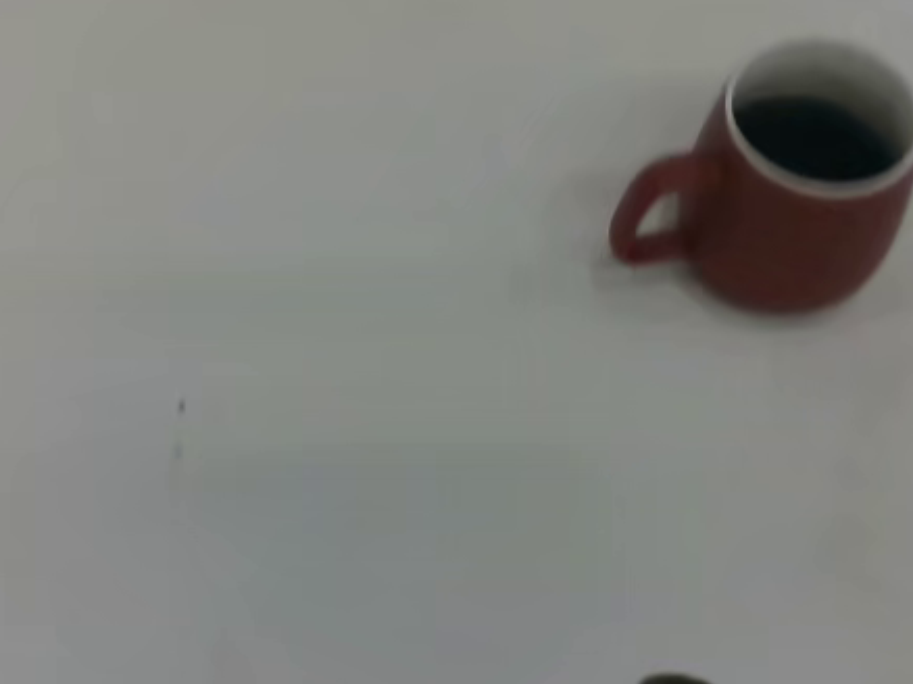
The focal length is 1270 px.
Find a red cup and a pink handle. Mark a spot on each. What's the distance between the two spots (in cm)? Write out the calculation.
Red cup: pixel (776, 240), depth ≈ 51.6 cm
Pink handle: pixel (678, 176), depth ≈ 51.3 cm
Offset in the image plane ≈ 4.7 cm
Depth offset = 51.6 - 51.3 = 0.3 cm
Distance = sqrt(offset in the image plane^2 + depth offset^2) = sqrt(4.7^2 + 0.3^2) = 4.7 cm
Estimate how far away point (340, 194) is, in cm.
60.2
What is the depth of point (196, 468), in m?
0.540
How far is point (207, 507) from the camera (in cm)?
53.2
